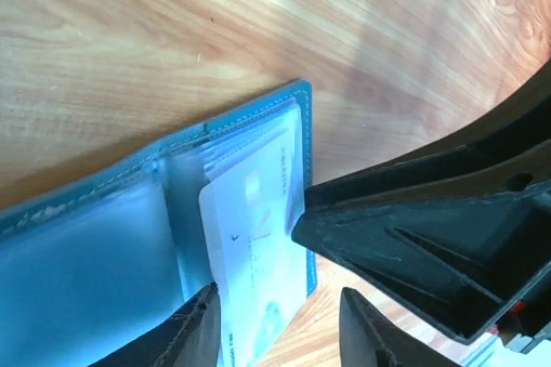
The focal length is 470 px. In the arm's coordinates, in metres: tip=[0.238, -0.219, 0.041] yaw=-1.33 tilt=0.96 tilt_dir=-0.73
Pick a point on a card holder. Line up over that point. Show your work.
Card holder: pixel (12, 300)
Going straight down, the gripper lands at: (232, 275)
Offset right in the picture: about -0.067 m
Offset up in the picture: about 0.016 m (as if seen from straight overhead; perspective puts the point's pixel below the landing spot)
Picture right, in the arm's axes = (cos(yaw), sin(yaw)) = (cos(-1.33), sin(-1.33)) = (0.238, -0.971)
Picture up, in the arm's axes = (-sin(yaw), cos(yaw)) = (0.971, 0.238)
Move = offset right * picture right + offset up * picture up = -0.067 * (0.238, -0.971) + 0.016 * (0.971, 0.238) = (0.000, 0.069) m
Goal = tip + move = (0.238, -0.219) + (0.000, 0.069) = (0.238, -0.150) m
Distance to move = sqrt(0.000^2 + 0.069^2) = 0.069 m
Lined up before the move (within 0.02 m)? 0.069 >= 0.02, so no
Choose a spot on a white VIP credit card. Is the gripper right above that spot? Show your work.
White VIP credit card: pixel (250, 208)
Going straight down, the gripper lands at: (232, 275)
Offset right in the picture: about 0.010 m
Offset up in the picture: about 0.021 m
Picture right, in the arm's axes = (cos(yaw), sin(yaw)) = (cos(-1.33), sin(-1.33)) = (0.238, -0.971)
Picture up, in the arm's axes = (-sin(yaw), cos(yaw)) = (0.971, 0.238)
Move = offset right * picture right + offset up * picture up = 0.010 * (0.238, -0.971) + 0.021 * (0.971, 0.238) = (0.023, -0.005) m
Goal = tip + move = (0.238, -0.219) + (0.023, -0.005) = (0.261, -0.224) m
Distance to move = sqrt(0.023^2 + (-0.005)^2) = 0.024 m
Lined up (within 0.02 m)? 0.024 >= 0.02, so no
